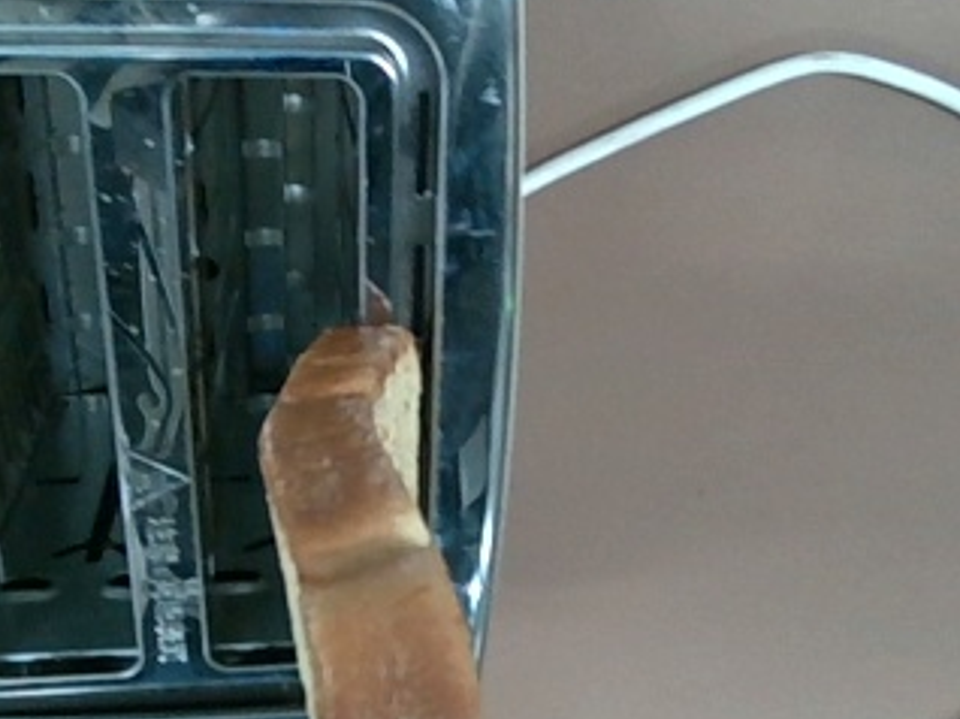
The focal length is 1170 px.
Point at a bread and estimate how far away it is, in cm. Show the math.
Pixel: (390, 675)
Edge pixels: (290, 604), (447, 574)
Apparent span = √((447 − 290)² + (604 − 574)²) = 160 px
True span ≈ 1.9 cm
Distance from the camera = focal length × true span / apparent span = 1170 × 1.9 / 160 = 13.9 cm
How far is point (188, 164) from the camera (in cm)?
22.8
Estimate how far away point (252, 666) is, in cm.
28.0
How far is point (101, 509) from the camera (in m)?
0.324
